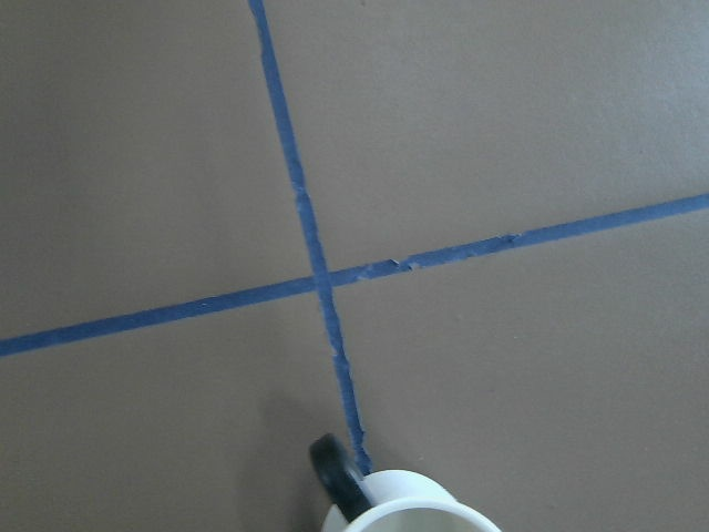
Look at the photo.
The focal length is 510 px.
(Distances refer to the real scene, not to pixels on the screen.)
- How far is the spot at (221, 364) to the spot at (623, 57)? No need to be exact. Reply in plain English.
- About 35 centimetres.
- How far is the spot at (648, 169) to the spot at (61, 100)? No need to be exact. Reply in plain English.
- About 40 centimetres.
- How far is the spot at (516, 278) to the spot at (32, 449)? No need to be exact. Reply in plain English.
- About 31 centimetres.
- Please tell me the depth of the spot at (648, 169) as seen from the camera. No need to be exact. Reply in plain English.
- Close to 35 centimetres.
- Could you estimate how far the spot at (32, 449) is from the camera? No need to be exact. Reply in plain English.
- It's roughly 30 centimetres from the lens.
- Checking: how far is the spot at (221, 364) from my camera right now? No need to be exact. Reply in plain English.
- Close to 32 centimetres.
